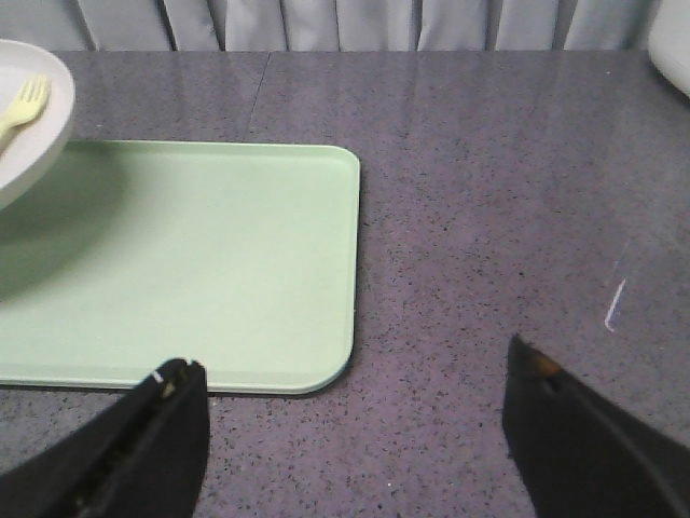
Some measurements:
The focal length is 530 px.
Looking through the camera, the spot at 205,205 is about 44.6 centimeters away.
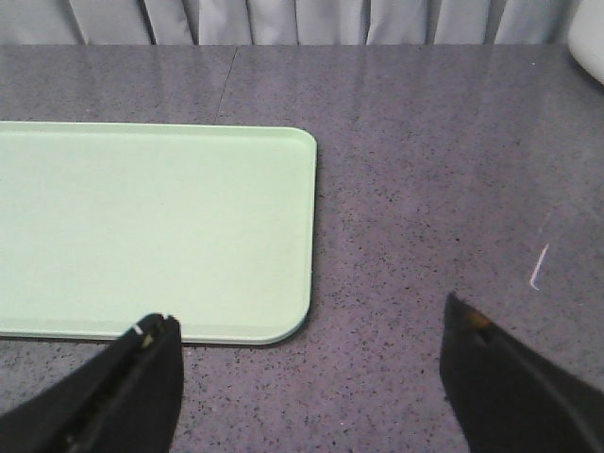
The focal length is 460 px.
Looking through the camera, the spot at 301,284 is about 35.2 centimeters away.
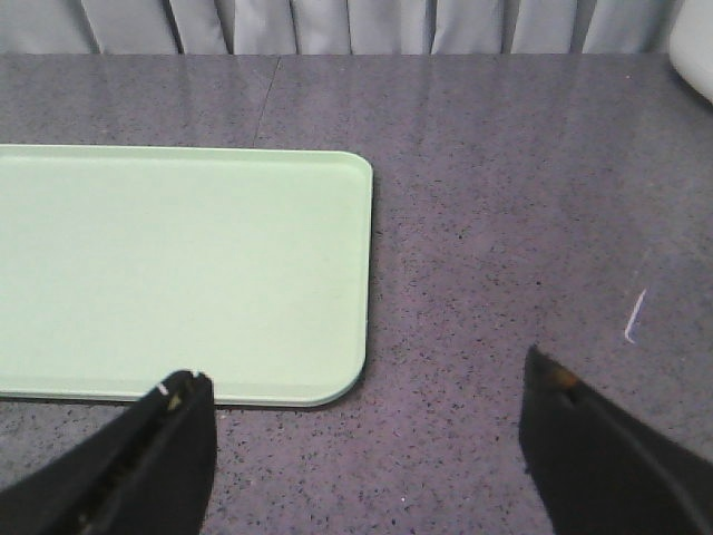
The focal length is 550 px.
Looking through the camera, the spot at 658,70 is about 64.5 centimeters away.
